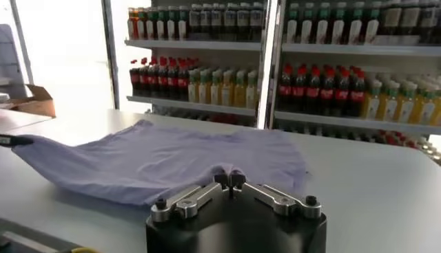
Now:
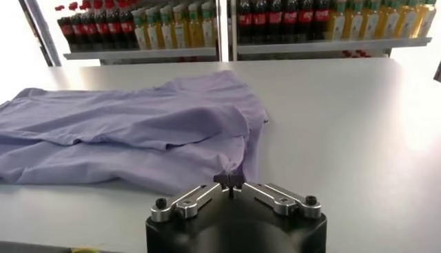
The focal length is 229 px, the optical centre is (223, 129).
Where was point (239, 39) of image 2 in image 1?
[277, 105]
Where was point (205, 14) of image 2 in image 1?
[250, 81]
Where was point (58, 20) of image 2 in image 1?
[130, 70]
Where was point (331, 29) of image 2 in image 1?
[365, 108]
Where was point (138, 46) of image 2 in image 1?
[188, 98]
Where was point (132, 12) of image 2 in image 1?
[189, 71]
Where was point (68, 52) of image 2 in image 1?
[130, 95]
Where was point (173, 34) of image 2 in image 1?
[219, 93]
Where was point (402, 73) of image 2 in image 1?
[427, 167]
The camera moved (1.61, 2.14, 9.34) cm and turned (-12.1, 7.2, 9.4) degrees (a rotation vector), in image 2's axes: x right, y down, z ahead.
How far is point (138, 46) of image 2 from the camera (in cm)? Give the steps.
In image 1: (188, 98)
Lens distortion: small
Without the rotation = (188, 98) rotated by (12.1, -7.2, -9.4) degrees = (146, 54)
Parallax in x = 146 − 138 = 8 px, too small to triangulate
Depth by eye ≈ 126.0 cm
